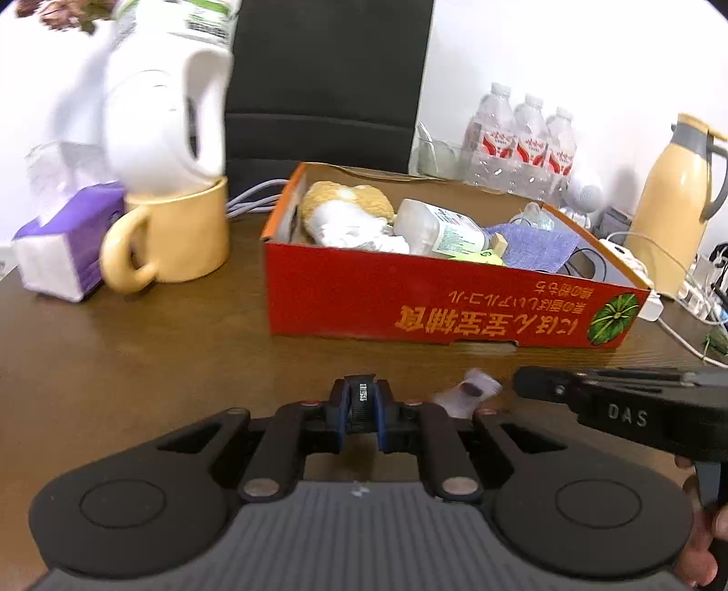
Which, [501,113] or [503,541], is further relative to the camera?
[501,113]

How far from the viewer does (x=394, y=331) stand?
0.230m

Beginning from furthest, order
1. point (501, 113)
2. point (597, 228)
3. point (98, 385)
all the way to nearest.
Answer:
point (597, 228), point (501, 113), point (98, 385)

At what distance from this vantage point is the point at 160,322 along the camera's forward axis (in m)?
0.221

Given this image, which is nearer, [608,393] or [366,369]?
[608,393]

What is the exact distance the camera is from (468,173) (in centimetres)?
48.6

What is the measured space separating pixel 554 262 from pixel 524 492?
308 millimetres

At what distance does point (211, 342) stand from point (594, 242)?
1.262 feet

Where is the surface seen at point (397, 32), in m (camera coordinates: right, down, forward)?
(0.043, -0.330, 0.315)

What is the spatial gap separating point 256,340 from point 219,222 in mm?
121

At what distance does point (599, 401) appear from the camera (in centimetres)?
12.5

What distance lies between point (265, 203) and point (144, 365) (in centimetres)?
26.9

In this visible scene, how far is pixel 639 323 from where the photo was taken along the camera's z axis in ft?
1.039

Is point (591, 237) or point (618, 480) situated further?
point (591, 237)

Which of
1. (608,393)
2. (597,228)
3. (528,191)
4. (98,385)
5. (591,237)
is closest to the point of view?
(608,393)

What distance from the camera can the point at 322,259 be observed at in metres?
0.193

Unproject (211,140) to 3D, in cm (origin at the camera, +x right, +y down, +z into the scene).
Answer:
(-14.0, -15.1, 26.6)

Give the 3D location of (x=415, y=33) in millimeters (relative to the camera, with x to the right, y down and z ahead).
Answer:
(65, -329, 313)

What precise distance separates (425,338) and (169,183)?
224mm

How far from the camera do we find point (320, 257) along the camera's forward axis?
0.628 feet

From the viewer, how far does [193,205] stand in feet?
0.775

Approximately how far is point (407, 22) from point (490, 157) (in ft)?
0.791

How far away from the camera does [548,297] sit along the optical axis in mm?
220
